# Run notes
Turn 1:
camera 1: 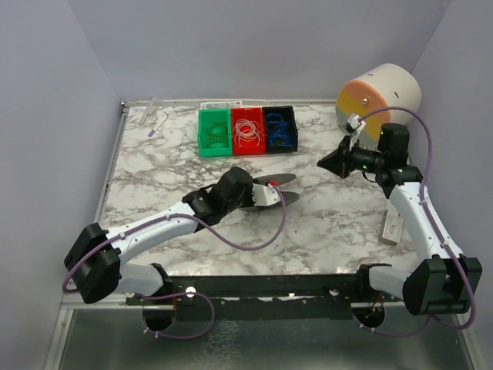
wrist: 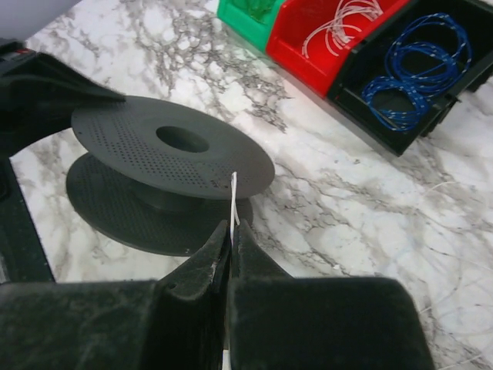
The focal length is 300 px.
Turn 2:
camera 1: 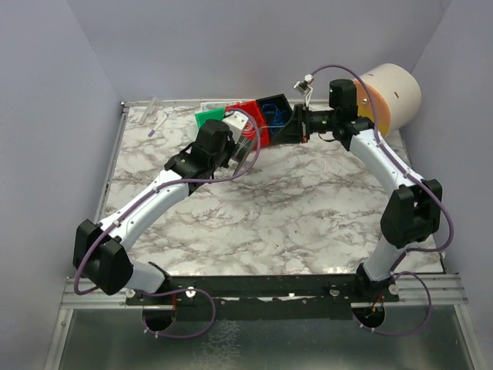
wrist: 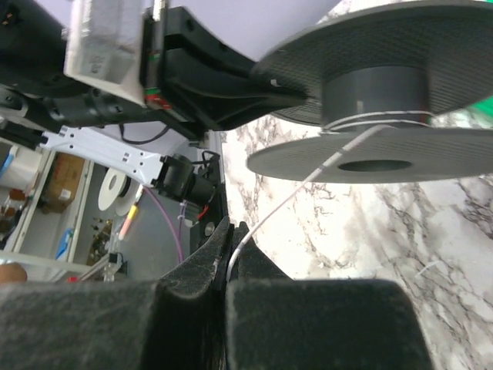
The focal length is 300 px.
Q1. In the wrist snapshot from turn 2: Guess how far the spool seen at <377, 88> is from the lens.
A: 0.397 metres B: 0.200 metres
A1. B

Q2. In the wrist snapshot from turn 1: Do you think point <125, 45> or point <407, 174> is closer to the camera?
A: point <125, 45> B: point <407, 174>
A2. B

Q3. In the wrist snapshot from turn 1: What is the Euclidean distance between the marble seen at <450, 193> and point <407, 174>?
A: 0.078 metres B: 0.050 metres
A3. B

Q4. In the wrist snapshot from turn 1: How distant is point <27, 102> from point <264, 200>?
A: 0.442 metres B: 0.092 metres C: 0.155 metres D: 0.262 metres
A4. D

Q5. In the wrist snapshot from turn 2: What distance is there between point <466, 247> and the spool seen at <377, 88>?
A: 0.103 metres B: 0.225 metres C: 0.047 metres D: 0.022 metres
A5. B

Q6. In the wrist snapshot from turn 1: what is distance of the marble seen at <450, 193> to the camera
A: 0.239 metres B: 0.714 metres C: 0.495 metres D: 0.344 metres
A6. D

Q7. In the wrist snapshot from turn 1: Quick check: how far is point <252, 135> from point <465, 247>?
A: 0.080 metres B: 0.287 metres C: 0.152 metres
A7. B

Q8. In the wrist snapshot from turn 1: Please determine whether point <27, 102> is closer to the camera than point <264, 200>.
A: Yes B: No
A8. A

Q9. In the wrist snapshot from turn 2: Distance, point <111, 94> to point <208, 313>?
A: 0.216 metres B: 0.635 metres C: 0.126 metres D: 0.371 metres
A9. A

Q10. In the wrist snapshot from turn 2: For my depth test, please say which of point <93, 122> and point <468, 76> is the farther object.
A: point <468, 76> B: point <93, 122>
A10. B

